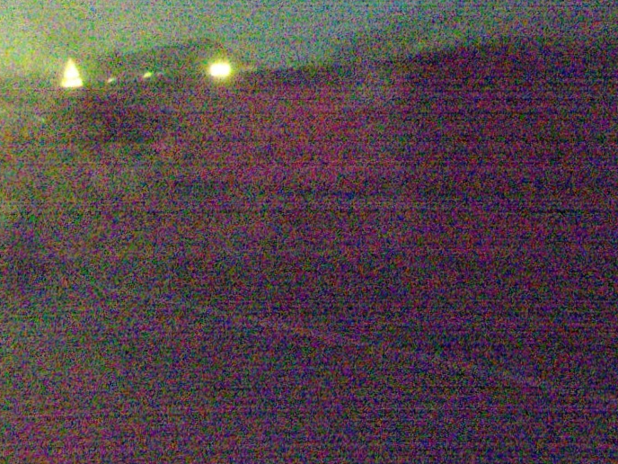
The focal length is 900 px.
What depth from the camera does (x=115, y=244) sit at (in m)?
11.9

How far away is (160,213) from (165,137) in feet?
6.65

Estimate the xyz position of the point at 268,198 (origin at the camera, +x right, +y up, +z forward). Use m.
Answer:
(-0.41, 0.36, 9.63)

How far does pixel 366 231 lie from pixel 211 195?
13.2 feet

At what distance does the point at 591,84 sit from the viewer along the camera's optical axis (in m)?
7.27

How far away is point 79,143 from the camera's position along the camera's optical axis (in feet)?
46.3

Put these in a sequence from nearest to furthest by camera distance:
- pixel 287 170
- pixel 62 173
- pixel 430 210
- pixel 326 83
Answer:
1. pixel 430 210
2. pixel 326 83
3. pixel 287 170
4. pixel 62 173

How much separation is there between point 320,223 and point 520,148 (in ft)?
6.42

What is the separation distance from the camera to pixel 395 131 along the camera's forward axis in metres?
9.02

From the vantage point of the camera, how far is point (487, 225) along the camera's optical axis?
22.5 ft

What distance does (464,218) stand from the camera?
6.98 meters

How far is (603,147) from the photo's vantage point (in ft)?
23.6

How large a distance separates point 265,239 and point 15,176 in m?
7.51

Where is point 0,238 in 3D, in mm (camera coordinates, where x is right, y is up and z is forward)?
(-4189, -44, 13199)

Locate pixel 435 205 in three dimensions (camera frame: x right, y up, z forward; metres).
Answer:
(1.22, 0.24, 8.59)

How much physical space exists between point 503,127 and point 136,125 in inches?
249

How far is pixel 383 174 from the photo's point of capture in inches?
360

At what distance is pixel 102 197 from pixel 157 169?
986 millimetres

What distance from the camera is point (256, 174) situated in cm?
1083

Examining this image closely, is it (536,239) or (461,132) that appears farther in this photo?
(461,132)

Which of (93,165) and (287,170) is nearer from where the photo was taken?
(287,170)

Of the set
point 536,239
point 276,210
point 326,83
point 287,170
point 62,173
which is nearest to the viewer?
point 536,239

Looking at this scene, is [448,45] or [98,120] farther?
[98,120]
